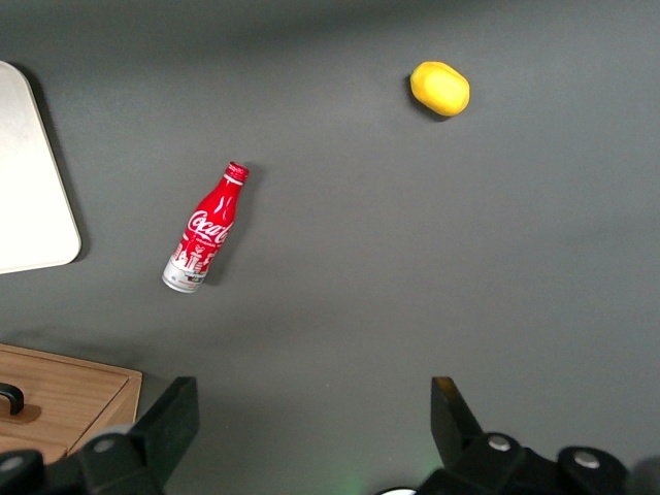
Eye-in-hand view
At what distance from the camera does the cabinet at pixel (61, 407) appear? roughly 510mm
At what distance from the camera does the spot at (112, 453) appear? roughly 93mm
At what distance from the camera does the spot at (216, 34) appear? roughly 499mm
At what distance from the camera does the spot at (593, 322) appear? roughly 642mm
